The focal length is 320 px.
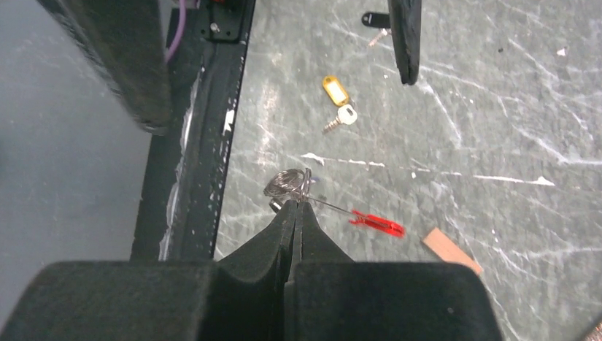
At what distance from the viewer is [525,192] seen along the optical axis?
1.301 ft

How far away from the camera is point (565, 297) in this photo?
0.38 m

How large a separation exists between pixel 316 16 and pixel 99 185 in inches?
15.90

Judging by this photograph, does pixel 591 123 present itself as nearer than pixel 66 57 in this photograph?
Yes

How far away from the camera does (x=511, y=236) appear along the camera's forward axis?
0.39m

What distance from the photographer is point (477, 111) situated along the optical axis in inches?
16.39

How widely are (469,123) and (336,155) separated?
0.599 feet

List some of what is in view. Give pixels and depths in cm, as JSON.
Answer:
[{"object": "tan block", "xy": [450, 250], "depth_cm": 38.7}, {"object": "yellow-tagged key", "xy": [336, 88], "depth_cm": 44.0}]

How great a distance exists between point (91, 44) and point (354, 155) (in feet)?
1.18

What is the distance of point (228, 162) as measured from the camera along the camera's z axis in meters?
0.45

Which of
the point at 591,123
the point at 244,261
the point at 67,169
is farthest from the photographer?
the point at 67,169

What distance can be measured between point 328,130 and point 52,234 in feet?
1.42

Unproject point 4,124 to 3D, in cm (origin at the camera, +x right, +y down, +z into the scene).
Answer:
(-46.5, -7.2, 50.4)

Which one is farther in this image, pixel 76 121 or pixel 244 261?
pixel 76 121

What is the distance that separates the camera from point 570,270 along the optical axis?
37.9 cm

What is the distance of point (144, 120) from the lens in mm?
113

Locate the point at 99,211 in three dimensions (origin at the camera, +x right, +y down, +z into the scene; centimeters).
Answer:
(-29.3, 5.9, 46.5)

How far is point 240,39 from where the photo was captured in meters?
0.47
